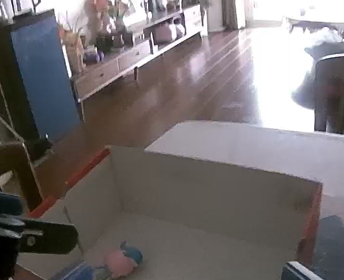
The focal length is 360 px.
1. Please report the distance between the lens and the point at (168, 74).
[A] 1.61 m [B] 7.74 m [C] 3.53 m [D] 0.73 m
C
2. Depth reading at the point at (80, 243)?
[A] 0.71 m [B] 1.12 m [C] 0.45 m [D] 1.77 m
C
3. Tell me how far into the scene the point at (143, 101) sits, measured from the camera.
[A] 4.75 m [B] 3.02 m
B
